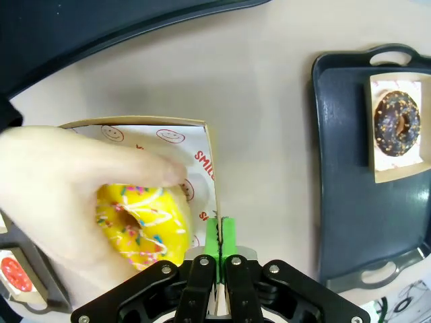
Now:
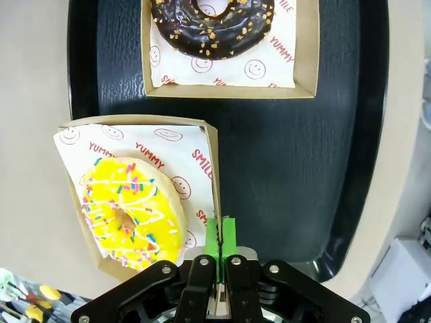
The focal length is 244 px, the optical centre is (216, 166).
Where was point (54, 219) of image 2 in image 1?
hidden
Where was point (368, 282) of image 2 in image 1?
hidden
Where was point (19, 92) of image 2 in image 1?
[241, 185]
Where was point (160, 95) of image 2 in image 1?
[380, 182]
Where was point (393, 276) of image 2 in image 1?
out of view
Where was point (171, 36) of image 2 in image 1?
[386, 149]
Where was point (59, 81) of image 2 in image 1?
[289, 175]
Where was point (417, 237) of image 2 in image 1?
out of view
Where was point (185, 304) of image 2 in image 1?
on the gripper
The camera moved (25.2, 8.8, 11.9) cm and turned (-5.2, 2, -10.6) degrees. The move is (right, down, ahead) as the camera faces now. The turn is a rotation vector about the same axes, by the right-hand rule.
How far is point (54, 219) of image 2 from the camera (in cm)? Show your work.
Match in image 1: hidden, so can't triangulate
Depth by eye: about 27.5 cm
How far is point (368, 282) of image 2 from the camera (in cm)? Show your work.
Match in image 1: hidden, so can't triangulate
Depth by eye: about 153.4 cm
